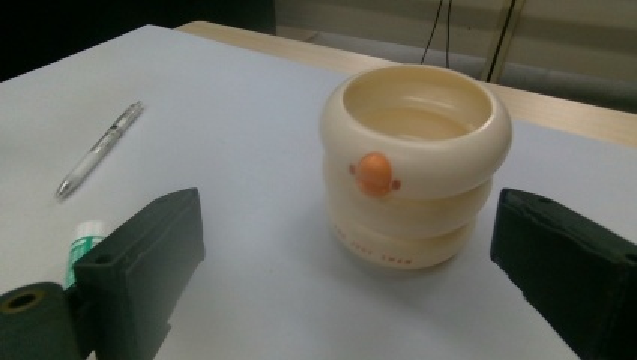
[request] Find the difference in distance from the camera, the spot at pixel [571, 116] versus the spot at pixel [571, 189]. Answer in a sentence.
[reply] The spot at pixel [571, 116] sits deeper in the scene than the spot at pixel [571, 189], by 10.1 centimetres.
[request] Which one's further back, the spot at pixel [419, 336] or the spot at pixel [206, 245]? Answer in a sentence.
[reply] Of the two, the spot at pixel [419, 336] and the spot at pixel [206, 245], the farther is the spot at pixel [206, 245].
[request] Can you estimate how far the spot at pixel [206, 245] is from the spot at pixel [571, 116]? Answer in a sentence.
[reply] Taking depth into account, the spot at pixel [571, 116] and the spot at pixel [206, 245] are 38.9 centimetres apart.
